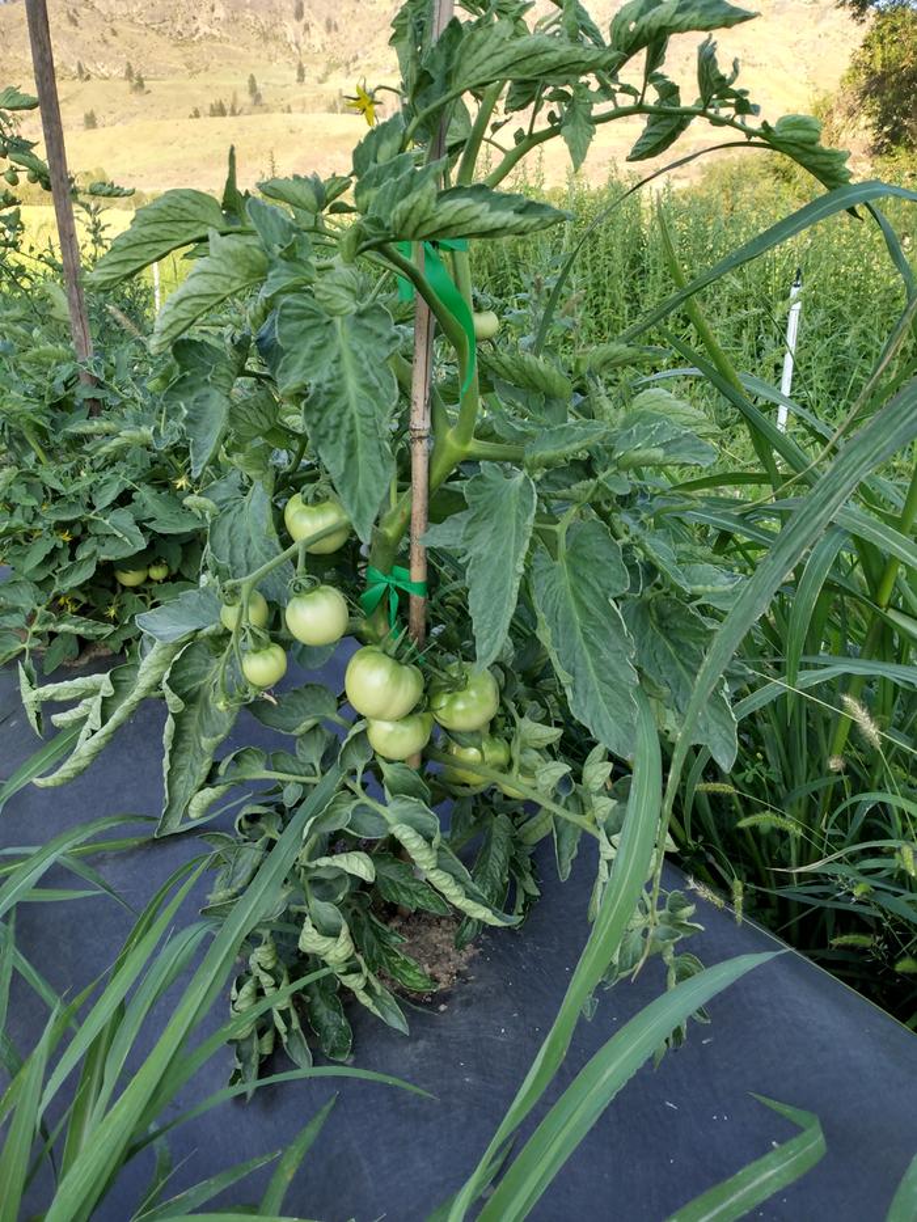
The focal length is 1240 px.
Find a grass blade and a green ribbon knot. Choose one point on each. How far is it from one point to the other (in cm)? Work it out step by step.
Grass blade: at (594, 948), depth ≈ 90.4 cm
Green ribbon knot: at (444, 294), depth ≈ 95.7 cm
Gap in the image plane ≈ 50.2 cm
Depth gap = 95.7 − 90.4 = 5.3 cm
Total distance = √(gap in the image plane² + depth gap²) = √(50.2² + 5.3²) = 50.5 cm
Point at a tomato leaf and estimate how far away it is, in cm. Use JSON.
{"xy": [345, 396], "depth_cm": 81.7}
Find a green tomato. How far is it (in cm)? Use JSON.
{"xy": [381, 685], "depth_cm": 101.2}
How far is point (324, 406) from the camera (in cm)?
81.0
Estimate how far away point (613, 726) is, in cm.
93.1
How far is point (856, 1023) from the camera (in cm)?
116.1
